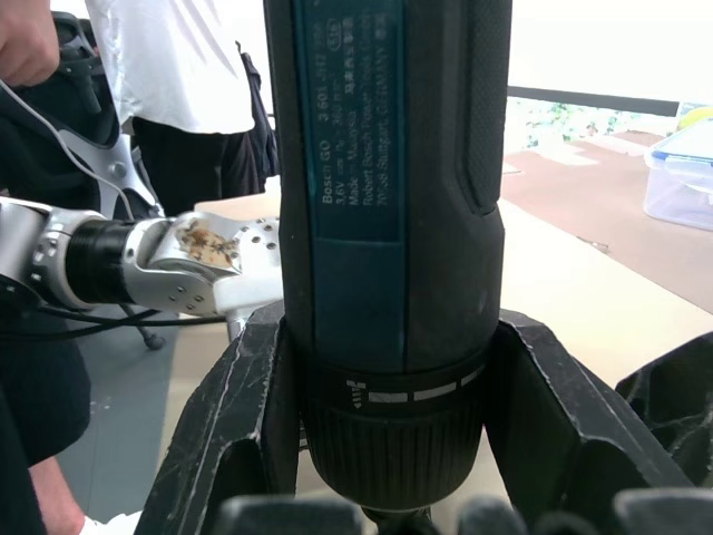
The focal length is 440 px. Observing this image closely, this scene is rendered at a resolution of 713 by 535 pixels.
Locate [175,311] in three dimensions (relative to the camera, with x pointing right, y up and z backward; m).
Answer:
(-0.120, -0.031, -0.283)

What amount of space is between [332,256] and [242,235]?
0.711 ft

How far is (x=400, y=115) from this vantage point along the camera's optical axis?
5.8cm

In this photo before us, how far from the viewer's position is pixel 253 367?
0.217 feet

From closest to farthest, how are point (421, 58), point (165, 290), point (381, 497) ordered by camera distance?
point (421, 58), point (381, 497), point (165, 290)

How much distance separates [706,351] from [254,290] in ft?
0.560

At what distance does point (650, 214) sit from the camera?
44.5cm

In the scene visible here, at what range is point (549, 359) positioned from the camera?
6.8 cm

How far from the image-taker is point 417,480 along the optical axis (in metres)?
0.079

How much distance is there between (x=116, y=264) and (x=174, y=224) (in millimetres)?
43

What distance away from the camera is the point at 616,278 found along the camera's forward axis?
0.350m

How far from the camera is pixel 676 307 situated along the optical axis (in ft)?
1.014

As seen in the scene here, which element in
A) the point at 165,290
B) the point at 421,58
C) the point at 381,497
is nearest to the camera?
the point at 421,58

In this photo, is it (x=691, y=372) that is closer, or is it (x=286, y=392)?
(x=286, y=392)

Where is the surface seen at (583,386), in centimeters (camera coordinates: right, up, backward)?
(3.3, -1.8, -6.3)

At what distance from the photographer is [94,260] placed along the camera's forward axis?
269mm

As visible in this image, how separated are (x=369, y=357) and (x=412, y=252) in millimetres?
19

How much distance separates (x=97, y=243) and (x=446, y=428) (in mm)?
269

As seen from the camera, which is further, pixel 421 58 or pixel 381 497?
pixel 381 497

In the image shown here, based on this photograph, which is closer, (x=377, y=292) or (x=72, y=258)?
(x=377, y=292)

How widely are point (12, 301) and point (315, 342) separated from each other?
0.292 metres

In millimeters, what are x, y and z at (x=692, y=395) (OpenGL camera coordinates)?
(76, -30, -97)

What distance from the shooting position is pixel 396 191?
0.060 m
